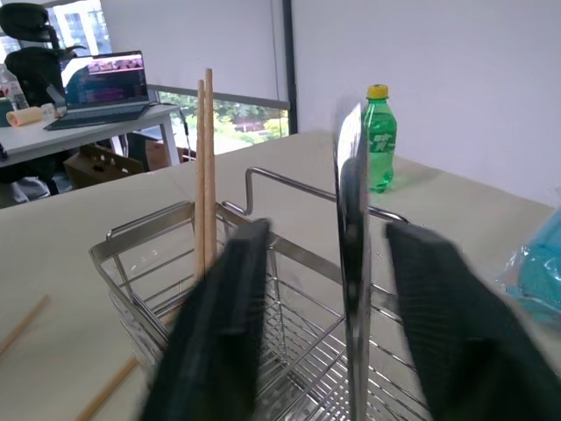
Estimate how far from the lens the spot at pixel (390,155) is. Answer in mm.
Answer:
563
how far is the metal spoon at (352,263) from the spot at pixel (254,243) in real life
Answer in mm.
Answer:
23
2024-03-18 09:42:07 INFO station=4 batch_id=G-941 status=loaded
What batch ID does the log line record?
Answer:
G-941
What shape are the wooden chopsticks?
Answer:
They are long, thin and straight, like slender rods.
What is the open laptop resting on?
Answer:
A white desk
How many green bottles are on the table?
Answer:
There is one green bottle.
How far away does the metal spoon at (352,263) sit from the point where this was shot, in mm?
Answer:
81
